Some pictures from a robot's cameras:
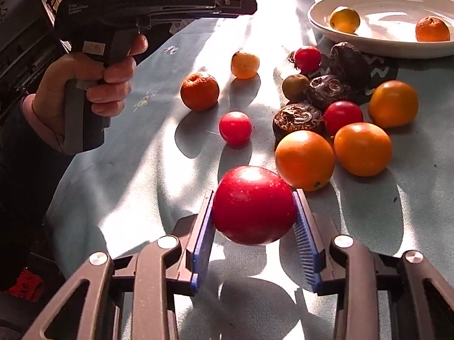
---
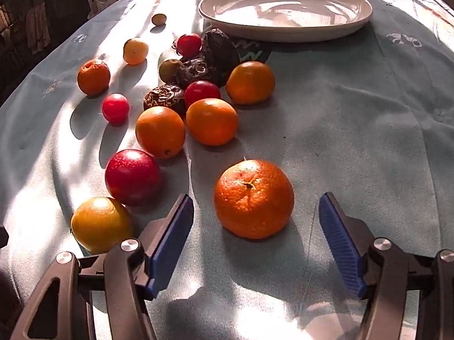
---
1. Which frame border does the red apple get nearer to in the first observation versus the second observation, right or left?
right
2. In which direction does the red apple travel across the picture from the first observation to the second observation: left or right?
left
